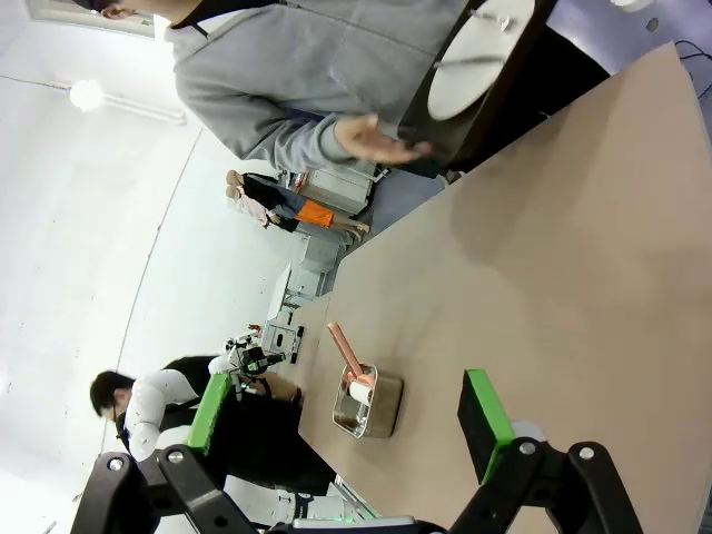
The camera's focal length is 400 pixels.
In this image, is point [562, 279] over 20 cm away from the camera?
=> yep
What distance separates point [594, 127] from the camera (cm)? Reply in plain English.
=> In this image, the depth of point [594, 127] is roughly 40.4 cm.
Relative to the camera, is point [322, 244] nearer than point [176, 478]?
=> nope
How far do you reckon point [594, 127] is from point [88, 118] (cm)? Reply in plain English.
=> The actual distance between point [594, 127] and point [88, 118] is close to 579.5 cm.
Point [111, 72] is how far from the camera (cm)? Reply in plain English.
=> The distance from the camera to point [111, 72] comes out to 378.1 cm.
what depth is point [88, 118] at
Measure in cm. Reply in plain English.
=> From the viewpoint of this photo, point [88, 118] is 426.8 cm away.
